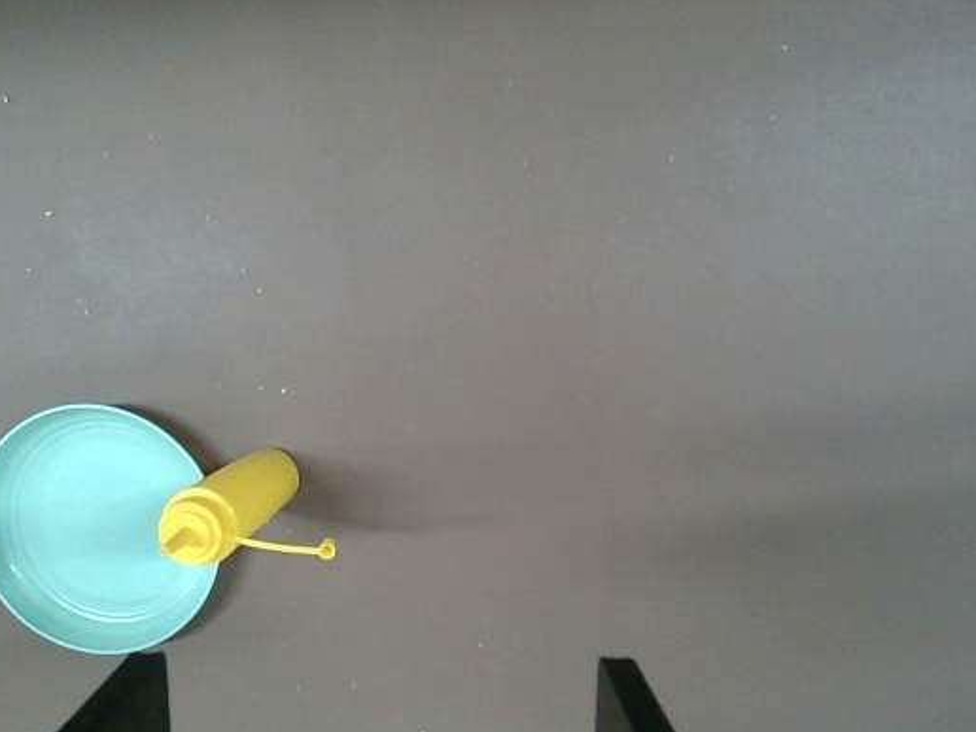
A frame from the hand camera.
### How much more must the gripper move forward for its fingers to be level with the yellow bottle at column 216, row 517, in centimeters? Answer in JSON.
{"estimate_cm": 25.7}

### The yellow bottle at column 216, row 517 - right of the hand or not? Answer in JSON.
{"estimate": false}

